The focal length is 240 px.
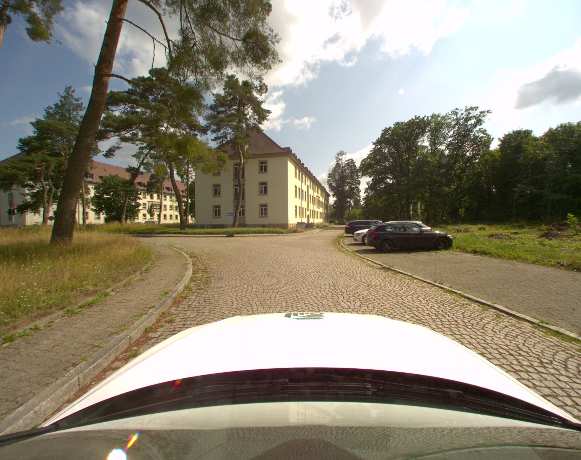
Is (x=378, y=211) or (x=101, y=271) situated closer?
(x=101, y=271)

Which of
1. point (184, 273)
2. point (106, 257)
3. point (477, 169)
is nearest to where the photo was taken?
point (184, 273)

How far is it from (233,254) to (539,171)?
5311 centimetres

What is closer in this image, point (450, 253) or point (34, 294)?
point (34, 294)

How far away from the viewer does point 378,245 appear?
1184 centimetres

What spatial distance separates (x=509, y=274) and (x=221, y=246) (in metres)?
14.0

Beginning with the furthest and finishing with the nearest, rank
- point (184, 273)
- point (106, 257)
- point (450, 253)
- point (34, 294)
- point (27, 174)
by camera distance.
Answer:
point (27, 174) > point (450, 253) > point (106, 257) > point (184, 273) > point (34, 294)

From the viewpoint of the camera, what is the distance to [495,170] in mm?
50830

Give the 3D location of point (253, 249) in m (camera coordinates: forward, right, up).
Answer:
(13.29, -2.02, -1.02)

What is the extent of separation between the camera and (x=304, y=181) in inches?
1992

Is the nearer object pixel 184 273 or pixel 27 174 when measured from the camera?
pixel 184 273

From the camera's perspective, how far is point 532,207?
40108 millimetres

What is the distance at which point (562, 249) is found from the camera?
9.51 meters

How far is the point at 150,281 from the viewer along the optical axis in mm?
6235

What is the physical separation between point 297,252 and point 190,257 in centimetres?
479

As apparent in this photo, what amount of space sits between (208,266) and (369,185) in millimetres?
60881

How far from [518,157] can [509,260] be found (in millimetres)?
54253

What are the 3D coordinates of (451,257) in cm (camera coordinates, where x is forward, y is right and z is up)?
(950, 649, -110)

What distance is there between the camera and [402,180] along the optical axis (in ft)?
182

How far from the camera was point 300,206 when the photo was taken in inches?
1824

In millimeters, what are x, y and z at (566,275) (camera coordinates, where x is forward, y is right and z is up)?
(6220, 7438, -1196)

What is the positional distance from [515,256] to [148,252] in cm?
1413

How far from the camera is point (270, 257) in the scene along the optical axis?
10.1 m
